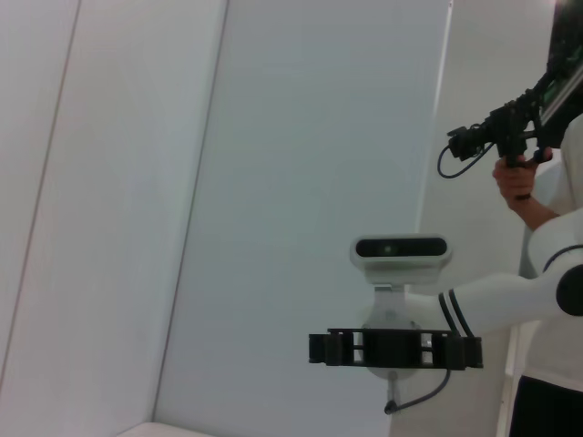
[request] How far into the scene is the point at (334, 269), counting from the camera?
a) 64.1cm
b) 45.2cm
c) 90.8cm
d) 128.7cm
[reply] c
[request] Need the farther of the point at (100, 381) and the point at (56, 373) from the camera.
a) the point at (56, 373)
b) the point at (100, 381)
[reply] b
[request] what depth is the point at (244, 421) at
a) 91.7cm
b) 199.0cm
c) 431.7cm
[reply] a
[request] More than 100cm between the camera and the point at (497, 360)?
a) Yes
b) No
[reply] a
